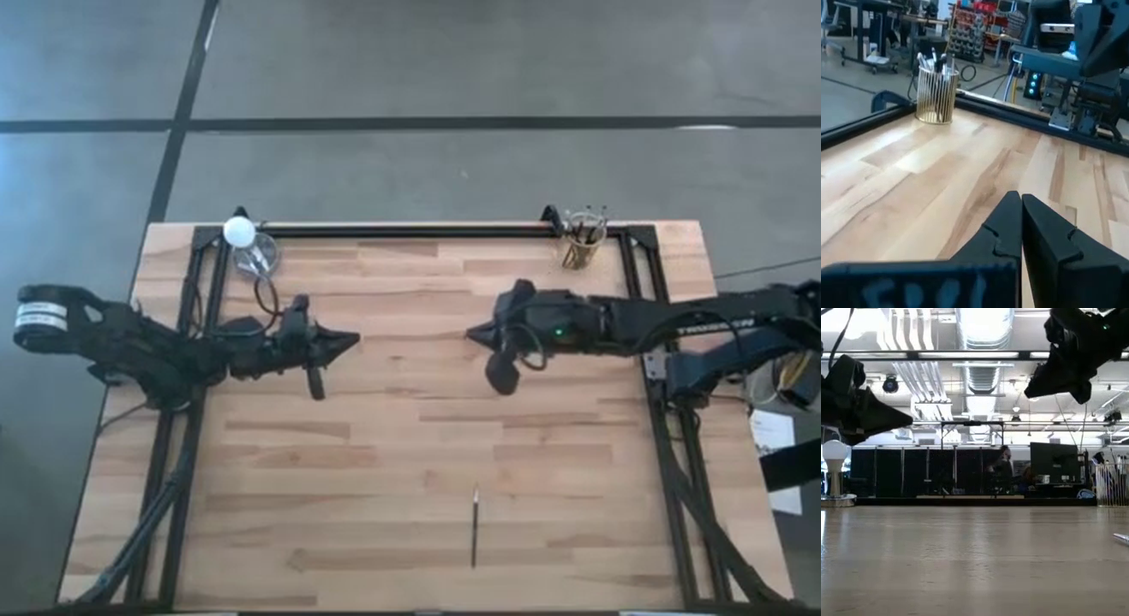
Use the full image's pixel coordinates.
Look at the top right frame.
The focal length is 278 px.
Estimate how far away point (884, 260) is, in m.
0.247
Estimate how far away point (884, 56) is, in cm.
391.6
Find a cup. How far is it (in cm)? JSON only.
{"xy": [937, 90], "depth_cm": 54.4}
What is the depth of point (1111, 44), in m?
0.256
